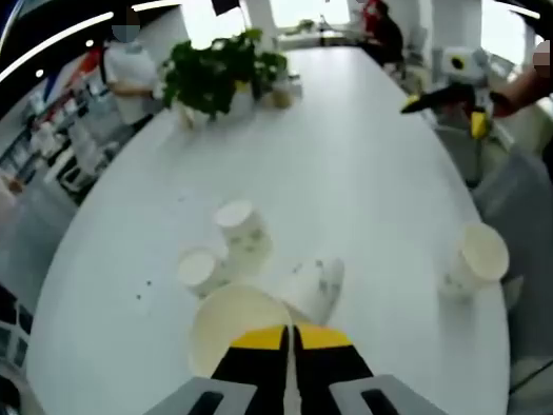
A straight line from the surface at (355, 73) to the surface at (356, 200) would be 80.2cm long.
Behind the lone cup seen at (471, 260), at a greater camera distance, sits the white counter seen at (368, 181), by 22.7cm.
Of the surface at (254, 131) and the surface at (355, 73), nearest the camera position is the surface at (254, 131).
